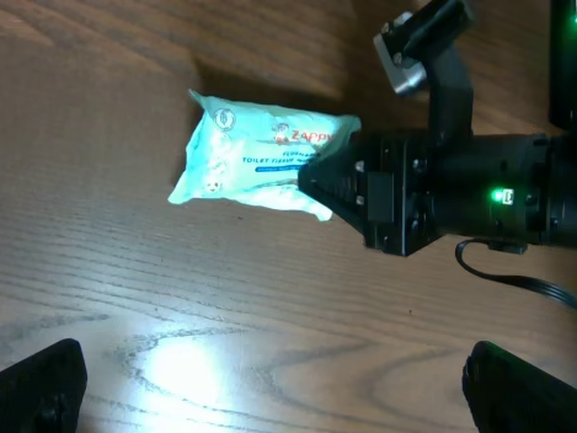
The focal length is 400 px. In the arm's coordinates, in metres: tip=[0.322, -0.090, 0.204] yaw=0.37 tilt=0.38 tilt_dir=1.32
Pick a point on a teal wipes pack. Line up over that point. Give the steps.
Teal wipes pack: pixel (254, 142)
Where the gripper would land: (205, 225)
Error right in the picture: about 0.030 m
Error up in the picture: about 0.061 m
Picture right, in the arm's axes = (cos(yaw), sin(yaw)) = (cos(0.37), sin(0.37)) = (0.932, 0.362)
Picture up, in the arm's axes = (-sin(yaw), cos(yaw)) = (-0.362, 0.932)
Move = error right * picture right + error up * picture up = 0.030 * (0.932, 0.362) + 0.061 * (-0.362, 0.932) = (0.006, 0.068) m
Goal = tip + move = (0.322, -0.090) + (0.006, 0.068) = (0.328, -0.022) m
Length of the move = sqrt(0.006^2 + 0.068^2) = 0.068 m
Lined up before moving (within 0.02 m)? 0.068 >= 0.02, so no
